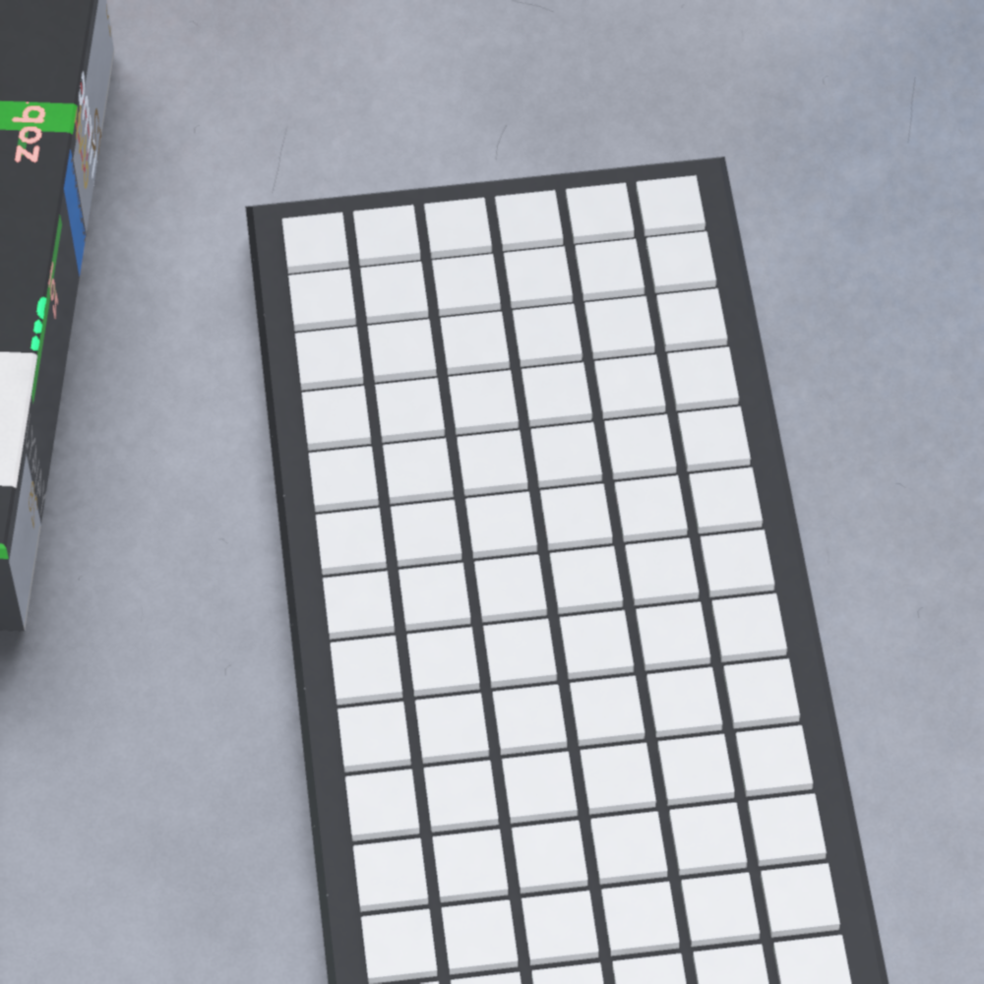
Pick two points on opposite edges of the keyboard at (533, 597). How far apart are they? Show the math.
True span ≈ 13.0 cm
Edge pixels: (289, 624), (806, 569)
Span in the image = √((806 - 289)² + (624 - 569)²) = 520 px
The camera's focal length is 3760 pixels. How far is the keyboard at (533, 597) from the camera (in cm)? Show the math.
Depth = focal length · true span / span in the image = 3760 · 13.0 / 520 = 94.0 cm
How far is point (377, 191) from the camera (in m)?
1.025
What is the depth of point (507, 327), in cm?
98.2
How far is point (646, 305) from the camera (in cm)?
98.1
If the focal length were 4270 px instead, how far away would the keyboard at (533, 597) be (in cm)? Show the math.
Depth = focal length · true span / span in the image = 4270 · 13.0 / 520 = 106.8 cm
